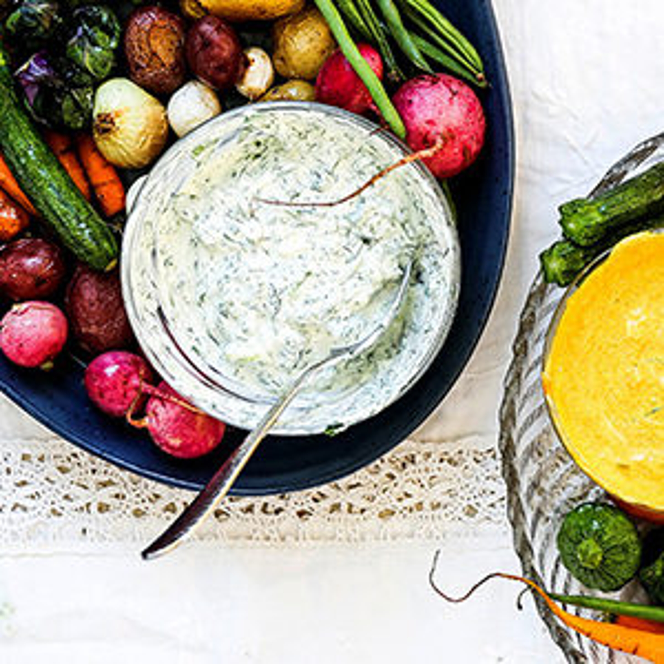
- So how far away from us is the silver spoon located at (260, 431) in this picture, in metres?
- About 0.682 metres.
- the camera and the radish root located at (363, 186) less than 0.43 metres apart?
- No.
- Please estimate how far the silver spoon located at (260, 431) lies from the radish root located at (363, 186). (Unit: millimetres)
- About 104 millimetres.
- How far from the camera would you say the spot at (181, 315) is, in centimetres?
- About 73.3 centimetres.
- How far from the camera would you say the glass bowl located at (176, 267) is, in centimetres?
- About 73.0 centimetres.
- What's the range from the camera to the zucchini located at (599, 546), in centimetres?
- About 68.6 centimetres.
